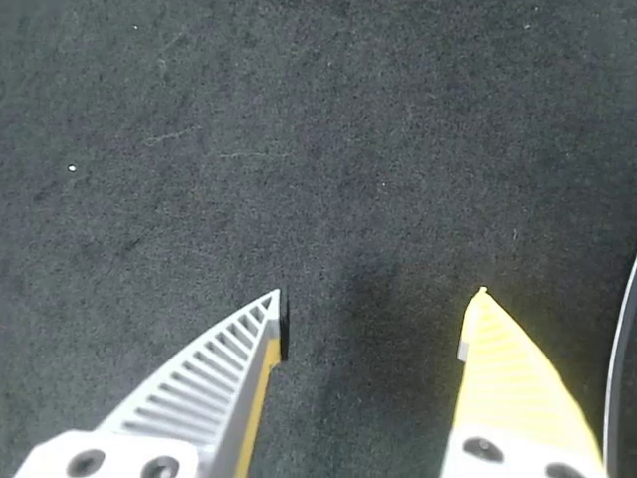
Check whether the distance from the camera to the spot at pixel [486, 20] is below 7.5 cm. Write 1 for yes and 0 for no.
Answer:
0
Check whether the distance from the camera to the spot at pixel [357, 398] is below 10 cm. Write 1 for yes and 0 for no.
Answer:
0
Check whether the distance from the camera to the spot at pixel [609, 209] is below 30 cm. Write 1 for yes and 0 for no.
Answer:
1
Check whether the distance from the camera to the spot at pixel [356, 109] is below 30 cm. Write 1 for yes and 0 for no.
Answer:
1
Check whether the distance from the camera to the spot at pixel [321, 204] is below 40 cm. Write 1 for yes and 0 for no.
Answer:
1
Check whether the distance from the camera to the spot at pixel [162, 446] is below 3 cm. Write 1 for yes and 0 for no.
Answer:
0
